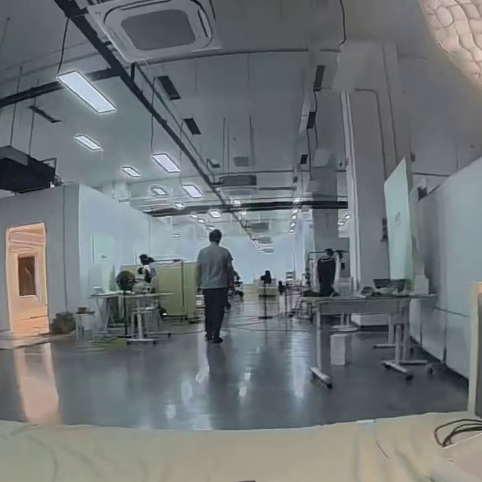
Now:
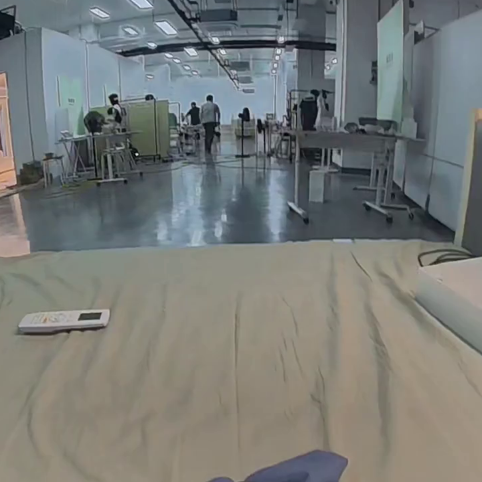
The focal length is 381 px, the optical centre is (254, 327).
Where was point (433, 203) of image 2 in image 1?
[450, 355]
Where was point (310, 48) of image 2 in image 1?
[325, 207]
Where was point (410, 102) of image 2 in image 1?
[420, 258]
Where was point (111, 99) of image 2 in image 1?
[141, 259]
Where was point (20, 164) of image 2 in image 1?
[53, 313]
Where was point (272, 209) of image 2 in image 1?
[295, 373]
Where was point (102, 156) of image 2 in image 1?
[132, 314]
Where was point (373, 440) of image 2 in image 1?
out of view
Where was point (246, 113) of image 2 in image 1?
[267, 275]
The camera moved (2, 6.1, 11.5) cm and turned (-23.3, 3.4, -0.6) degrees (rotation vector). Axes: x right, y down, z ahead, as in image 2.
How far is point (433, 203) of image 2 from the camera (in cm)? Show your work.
In image 1: (450, 355)
Lens distortion: too large to triangulate
Depth by eye: about 317.6 cm
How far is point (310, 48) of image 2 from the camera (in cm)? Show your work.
In image 1: (325, 207)
Lens distortion: too large to triangulate
Depth by eye: about 556.4 cm
